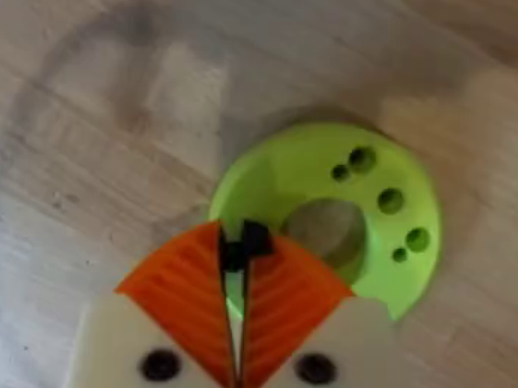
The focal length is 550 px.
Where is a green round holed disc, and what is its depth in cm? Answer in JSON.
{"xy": [321, 161], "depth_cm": 19.5}
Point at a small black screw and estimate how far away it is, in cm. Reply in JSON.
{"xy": [162, 361], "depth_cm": 14.7}
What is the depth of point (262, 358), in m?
0.152
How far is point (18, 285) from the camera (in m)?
0.226
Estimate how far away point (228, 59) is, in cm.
20.2
